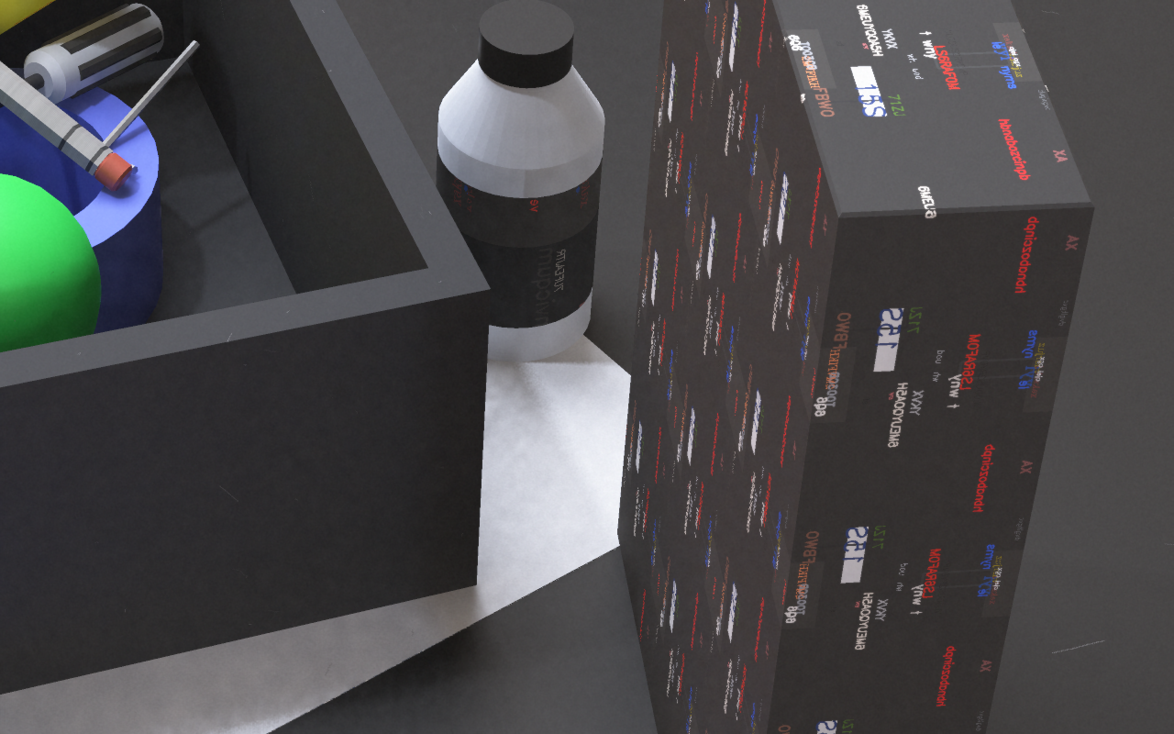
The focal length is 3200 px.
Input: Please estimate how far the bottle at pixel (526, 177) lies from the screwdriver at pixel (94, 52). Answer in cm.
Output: Approx. 16.2 cm
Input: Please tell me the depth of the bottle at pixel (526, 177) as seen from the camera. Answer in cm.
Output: Approx. 101.4 cm
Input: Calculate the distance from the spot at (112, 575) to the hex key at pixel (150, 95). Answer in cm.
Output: Approx. 20.2 cm
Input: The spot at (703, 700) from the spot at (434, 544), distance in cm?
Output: Approx. 13.7 cm
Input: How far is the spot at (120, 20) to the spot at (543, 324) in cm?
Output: Approx. 17.8 cm
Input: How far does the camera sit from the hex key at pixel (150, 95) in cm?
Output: Approx. 106.2 cm
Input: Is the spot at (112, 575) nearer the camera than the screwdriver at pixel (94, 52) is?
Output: Yes
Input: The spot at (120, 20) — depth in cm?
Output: Approx. 108.3 cm
